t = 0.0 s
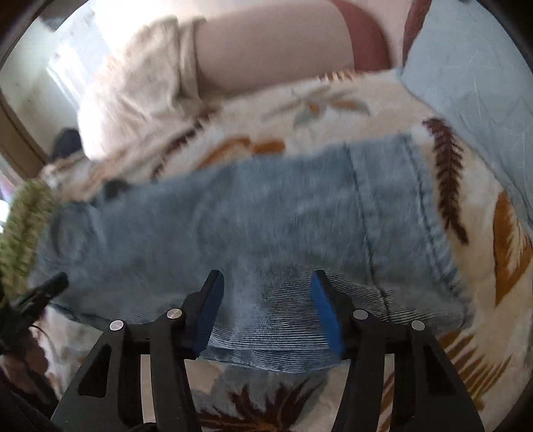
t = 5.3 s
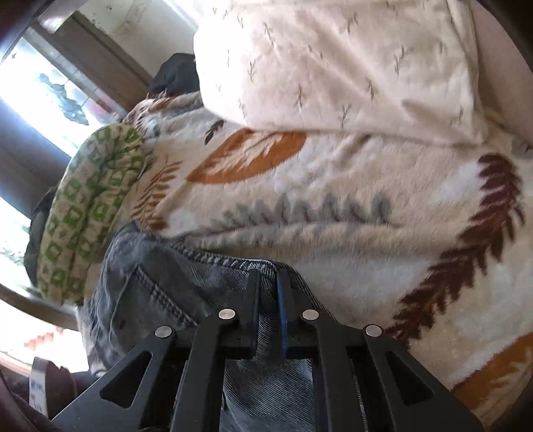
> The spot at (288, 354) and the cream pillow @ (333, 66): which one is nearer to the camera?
spot at (288, 354)
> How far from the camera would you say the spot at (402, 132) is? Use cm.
13.6
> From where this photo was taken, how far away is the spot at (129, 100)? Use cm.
74.6
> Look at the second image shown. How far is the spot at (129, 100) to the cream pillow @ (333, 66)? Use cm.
110.2
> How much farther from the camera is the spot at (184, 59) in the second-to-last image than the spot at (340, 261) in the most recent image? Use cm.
17.3
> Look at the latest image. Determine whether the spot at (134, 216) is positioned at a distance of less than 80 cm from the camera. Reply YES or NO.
YES
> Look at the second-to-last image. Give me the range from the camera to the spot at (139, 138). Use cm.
36.2
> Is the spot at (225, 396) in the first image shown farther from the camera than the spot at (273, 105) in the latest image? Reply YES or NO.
NO
